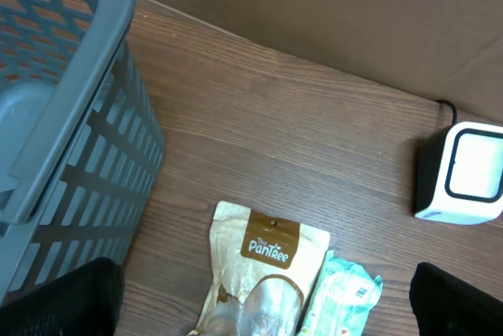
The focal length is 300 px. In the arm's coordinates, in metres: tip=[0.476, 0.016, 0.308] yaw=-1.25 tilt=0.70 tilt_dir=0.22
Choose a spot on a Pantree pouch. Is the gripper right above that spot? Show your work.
Pantree pouch: pixel (264, 261)
Where the gripper would land: (243, 252)
Gap right in the image ~ 0.026 m
Gap up in the image ~ -0.011 m
Image right, in the arm's axes = (cos(yaw), sin(yaw)) = (cos(-1.25), sin(-1.25)) = (0.315, -0.949)
Image up, in the arm's axes = (-sin(yaw), cos(yaw)) = (0.949, 0.315)
Move = gap right * image right + gap up * image up = 0.026 * (0.315, -0.949) + (-0.011) * (0.949, 0.315) = (-0.002, -0.028) m
Goal = tip + move = (0.476, 0.016) + (-0.002, -0.028) = (0.474, -0.012) m
Length of the move = sqrt((-0.002)**2 + (-0.028)**2) = 0.028 m
Lined up (within 0.02 m)? 0.028 >= 0.02, so no
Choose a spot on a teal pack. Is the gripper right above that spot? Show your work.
Teal pack: pixel (344, 294)
Where the gripper would land: (243, 252)
Gap right in the image ~ 0.127 m
Gap up in the image ~ -0.050 m
Image right, in the arm's axes = (cos(yaw), sin(yaw)) = (cos(-1.25), sin(-1.25)) = (0.315, -0.949)
Image up, in the arm's axes = (-sin(yaw), cos(yaw)) = (0.949, 0.315)
Move = gap right * image right + gap up * image up = 0.127 * (0.315, -0.949) + (-0.050) * (0.949, 0.315) = (-0.007, -0.136) m
Goal = tip + move = (0.476, 0.016) + (-0.007, -0.136) = (0.469, -0.120) m
Length of the move = sqrt((-0.007)**2 + (-0.136)**2) = 0.136 m
Lined up (within 0.02 m)? 0.136 >= 0.02, so no
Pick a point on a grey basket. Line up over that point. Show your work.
Grey basket: pixel (41, 121)
Where the gripper would land: (243, 252)
Gap right in the image ~ -0.106 m
Gap up in the image ~ 0.067 m
Image right, in the arm's axes = (cos(yaw), sin(yaw)) = (cos(-1.25), sin(-1.25)) = (0.315, -0.949)
Image up, in the arm's axes = (-sin(yaw), cos(yaw)) = (0.949, 0.315)
Move = gap right * image right + gap up * image up = -0.106 * (0.315, -0.949) + 0.067 * (0.949, 0.315) = (0.030, 0.122) m
Goal = tip + move = (0.476, 0.016) + (0.030, 0.122) = (0.506, 0.138) m
Length of the move = sqrt(0.030**2 + 0.122**2) = 0.126 m
Lined up to begin with (within 0.02 m)? 0.126 >= 0.02, so no
